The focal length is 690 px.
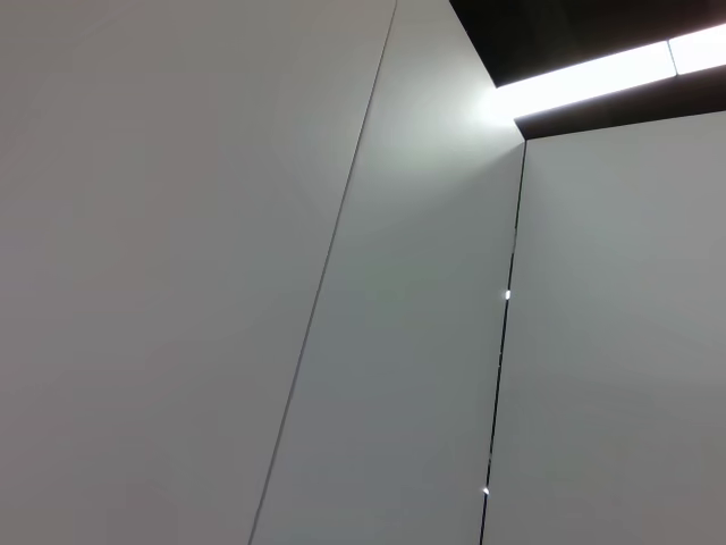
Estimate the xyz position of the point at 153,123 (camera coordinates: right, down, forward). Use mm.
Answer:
(-129, -98, 447)

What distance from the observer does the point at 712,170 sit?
95.2 cm

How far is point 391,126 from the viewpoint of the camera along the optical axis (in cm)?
72.7

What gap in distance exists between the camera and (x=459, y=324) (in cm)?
86.4

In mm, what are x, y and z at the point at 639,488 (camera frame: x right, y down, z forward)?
(327, 246, 805)

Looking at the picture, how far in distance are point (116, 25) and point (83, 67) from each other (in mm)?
39

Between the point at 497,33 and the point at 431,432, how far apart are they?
220.4 centimetres

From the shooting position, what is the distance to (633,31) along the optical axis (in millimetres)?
2386

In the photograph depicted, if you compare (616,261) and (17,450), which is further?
(616,261)

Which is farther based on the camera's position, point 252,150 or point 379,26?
point 379,26

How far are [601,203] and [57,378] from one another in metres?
0.851

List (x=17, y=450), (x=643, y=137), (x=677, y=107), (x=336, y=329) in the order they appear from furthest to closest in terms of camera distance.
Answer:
(x=677, y=107) > (x=643, y=137) > (x=336, y=329) > (x=17, y=450)

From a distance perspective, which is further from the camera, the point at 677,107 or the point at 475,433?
the point at 677,107

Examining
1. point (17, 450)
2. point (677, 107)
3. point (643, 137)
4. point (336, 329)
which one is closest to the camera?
point (17, 450)

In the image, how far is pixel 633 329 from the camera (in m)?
0.905

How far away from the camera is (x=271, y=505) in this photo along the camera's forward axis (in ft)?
1.721

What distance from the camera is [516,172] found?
43.32 inches

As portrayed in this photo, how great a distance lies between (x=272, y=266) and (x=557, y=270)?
23.59 inches

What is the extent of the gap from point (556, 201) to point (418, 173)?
0.389 metres

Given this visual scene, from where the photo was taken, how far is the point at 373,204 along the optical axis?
687 millimetres

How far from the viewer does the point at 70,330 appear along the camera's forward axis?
0.392 m

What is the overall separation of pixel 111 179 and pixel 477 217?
606mm

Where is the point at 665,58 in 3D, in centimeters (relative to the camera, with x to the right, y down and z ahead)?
(93.1, -65.3, 209.8)
